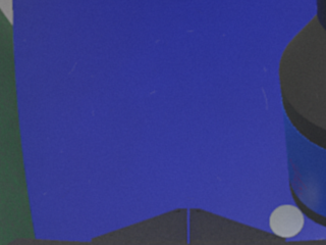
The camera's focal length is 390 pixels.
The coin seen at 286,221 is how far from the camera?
19.8 centimeters.
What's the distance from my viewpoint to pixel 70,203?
About 25.1 centimeters.
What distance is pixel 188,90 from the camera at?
The camera is 27.5 centimeters from pixel 188,90.
